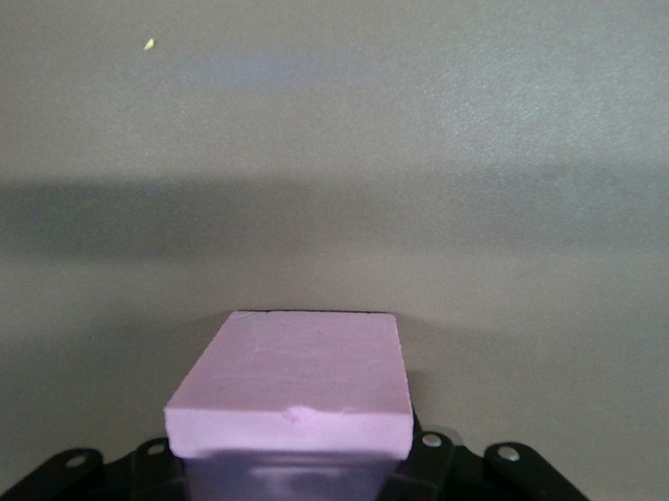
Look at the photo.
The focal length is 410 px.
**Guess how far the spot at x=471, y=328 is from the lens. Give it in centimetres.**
15.8

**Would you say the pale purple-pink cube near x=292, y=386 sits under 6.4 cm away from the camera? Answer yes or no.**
No

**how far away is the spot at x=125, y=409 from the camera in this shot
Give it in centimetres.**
16.8

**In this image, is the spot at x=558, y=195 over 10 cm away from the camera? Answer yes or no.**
Yes

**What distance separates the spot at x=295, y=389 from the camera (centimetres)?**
10.6

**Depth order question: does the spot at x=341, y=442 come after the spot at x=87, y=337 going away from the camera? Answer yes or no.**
No

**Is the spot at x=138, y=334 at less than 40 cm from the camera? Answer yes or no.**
Yes

